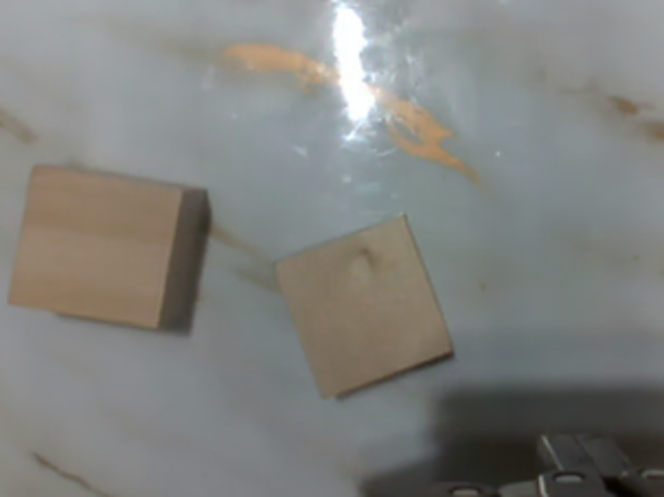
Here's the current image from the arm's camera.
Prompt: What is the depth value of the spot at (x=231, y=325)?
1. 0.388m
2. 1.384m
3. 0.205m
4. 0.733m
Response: 1

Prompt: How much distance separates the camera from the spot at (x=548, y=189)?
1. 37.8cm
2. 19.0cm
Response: 1

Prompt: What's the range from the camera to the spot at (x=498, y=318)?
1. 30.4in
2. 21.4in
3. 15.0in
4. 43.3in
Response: 3

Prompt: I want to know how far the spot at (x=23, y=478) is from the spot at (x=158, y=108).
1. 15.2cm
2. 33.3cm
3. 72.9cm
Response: 1

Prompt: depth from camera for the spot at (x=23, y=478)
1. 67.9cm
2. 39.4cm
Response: 2

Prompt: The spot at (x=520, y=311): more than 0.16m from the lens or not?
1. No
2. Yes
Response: 2

